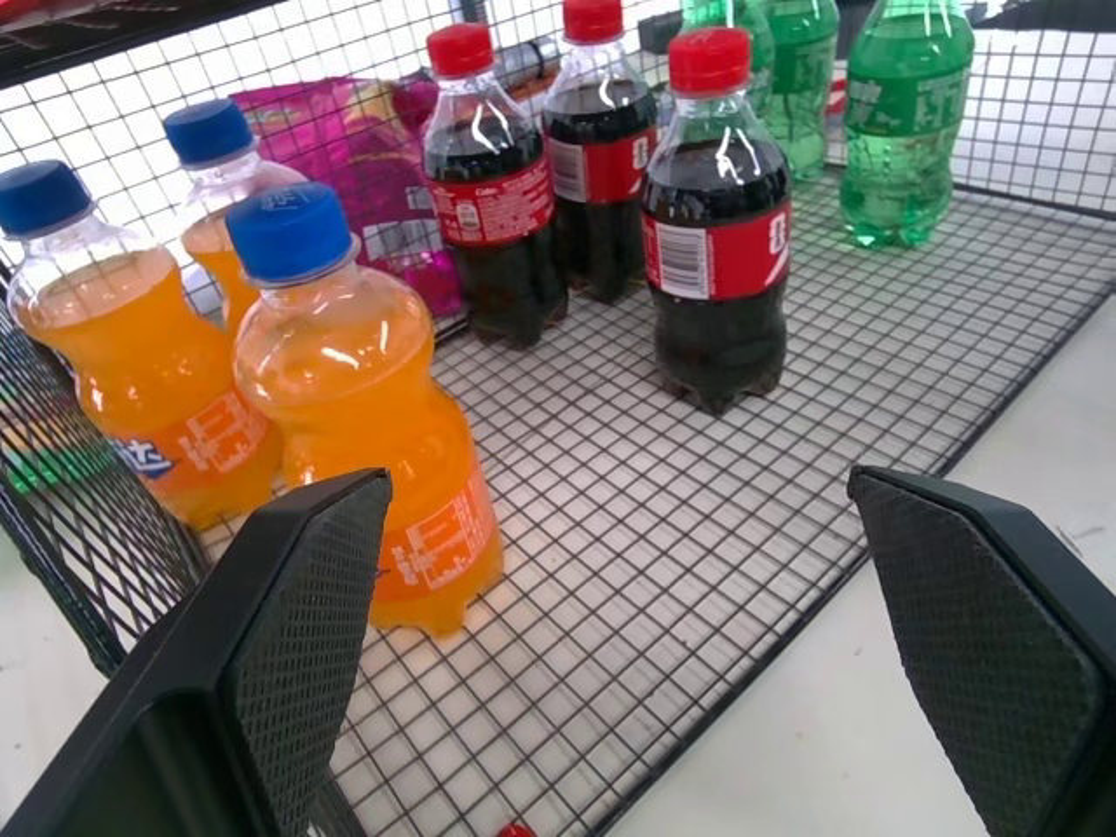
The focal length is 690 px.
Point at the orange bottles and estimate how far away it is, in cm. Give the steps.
Location: (358, 419)
Endpoints: (283, 439), (437, 385)
Span in the image = sqrt((437 - 283)^2 + (439 - 385)^2) = 163 px
True span ≈ 4.8 cm
Depth = focal length * true span / span in the image = 690 * 4.8 / 163 = 20.3 cm
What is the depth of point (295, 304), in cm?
17.7
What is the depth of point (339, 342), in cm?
18.2
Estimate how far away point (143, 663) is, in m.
0.060
